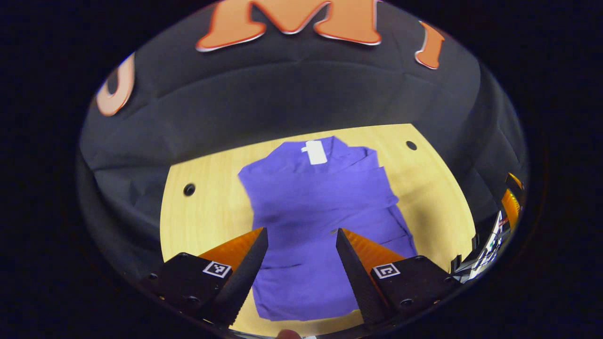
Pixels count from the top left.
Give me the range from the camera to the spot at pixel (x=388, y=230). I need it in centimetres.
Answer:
Maybe 34.3 centimetres.
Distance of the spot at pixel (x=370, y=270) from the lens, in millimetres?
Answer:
It's about 71 millimetres away.
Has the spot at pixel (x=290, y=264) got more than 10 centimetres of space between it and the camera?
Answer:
yes
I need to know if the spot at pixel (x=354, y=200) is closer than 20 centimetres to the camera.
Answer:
no
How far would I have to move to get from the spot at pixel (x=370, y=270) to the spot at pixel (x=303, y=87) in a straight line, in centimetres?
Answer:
About 39.6 centimetres, straight-line.
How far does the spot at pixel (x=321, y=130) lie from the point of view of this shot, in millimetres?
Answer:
About 527 millimetres.
